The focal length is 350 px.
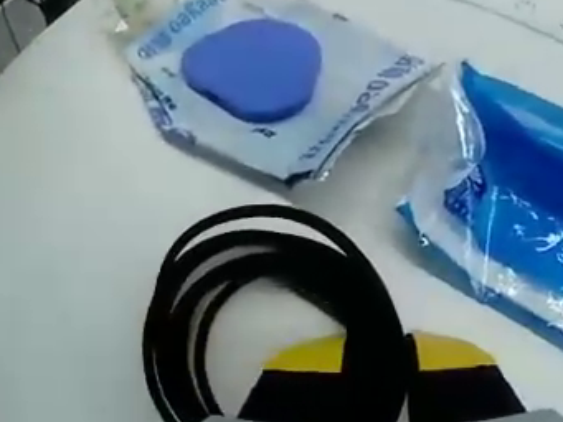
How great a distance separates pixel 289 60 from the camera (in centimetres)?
19.0

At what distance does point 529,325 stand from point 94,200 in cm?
23.4

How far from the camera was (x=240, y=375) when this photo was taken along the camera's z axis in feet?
0.420

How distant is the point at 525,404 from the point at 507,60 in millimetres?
199

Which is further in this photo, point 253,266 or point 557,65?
point 557,65

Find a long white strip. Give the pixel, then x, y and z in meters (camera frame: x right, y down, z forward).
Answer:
(504, 5), at (0.169, -0.168, 0.202)

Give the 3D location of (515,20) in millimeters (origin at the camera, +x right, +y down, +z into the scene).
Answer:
(168, -146, 191)

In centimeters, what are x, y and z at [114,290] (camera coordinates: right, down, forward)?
(-8.7, 4.0, 16.1)

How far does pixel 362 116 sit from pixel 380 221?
4.7cm

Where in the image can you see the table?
(43,226)

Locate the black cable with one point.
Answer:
(261, 226)

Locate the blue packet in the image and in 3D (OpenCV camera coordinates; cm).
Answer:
(255, 68), at (-1.9, -8.2, 19.3)

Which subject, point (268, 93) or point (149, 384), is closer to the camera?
point (149, 384)

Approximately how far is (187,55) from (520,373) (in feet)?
0.857

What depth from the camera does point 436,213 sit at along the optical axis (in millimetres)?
118

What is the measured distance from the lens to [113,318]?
15.4 centimetres

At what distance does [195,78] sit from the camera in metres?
0.206

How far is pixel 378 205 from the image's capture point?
0.483ft

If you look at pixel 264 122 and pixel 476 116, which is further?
pixel 264 122

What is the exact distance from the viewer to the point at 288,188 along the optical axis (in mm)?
163

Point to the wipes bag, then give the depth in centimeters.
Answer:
(562, 218), 10.9 centimeters

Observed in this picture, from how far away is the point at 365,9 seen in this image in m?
0.227
